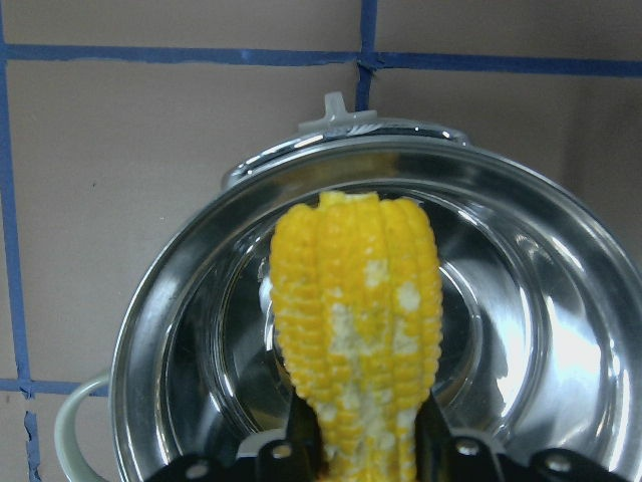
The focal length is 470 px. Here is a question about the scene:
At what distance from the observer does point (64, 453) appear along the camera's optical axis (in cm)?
21.9

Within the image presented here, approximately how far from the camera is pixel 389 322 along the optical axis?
0.122m

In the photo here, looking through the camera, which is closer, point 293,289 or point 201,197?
point 293,289

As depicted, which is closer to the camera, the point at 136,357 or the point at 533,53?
the point at 136,357

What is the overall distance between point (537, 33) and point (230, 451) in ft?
0.982

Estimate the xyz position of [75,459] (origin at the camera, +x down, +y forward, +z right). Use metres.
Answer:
(0.104, 0.222, -0.119)

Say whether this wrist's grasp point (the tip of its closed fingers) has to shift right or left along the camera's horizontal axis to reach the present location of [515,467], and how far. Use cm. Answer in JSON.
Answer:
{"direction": "right", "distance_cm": 3.2}

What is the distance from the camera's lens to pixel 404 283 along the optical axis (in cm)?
12.2

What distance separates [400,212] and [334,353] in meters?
0.042

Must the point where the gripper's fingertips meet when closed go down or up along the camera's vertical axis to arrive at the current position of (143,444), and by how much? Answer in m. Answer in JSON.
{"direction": "down", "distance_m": 0.032}

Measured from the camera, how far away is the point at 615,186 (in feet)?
1.008

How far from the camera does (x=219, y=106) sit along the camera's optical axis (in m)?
0.308

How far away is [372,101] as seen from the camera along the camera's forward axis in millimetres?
304

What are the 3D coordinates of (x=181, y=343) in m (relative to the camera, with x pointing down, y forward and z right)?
(0.047, 0.218, -0.067)

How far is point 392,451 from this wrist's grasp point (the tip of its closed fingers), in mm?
32

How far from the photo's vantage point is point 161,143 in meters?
0.314

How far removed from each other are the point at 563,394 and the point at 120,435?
21.9 cm

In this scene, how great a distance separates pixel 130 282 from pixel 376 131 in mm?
228

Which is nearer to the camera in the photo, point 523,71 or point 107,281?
point 523,71

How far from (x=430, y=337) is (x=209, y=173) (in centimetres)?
22.9

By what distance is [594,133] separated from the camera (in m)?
0.302

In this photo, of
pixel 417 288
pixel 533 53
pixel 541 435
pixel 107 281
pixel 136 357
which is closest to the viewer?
pixel 417 288

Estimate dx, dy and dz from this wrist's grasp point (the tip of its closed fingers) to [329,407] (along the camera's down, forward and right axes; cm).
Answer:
(-1.3, -3.3, -1.1)

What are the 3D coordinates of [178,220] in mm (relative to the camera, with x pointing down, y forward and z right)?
(-16, 323, -101)

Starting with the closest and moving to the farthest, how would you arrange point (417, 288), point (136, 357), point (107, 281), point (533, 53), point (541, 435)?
point (417, 288) < point (136, 357) < point (541, 435) < point (533, 53) < point (107, 281)

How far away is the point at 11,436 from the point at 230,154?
27.9 centimetres

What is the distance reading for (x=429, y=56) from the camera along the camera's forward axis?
0.298 meters
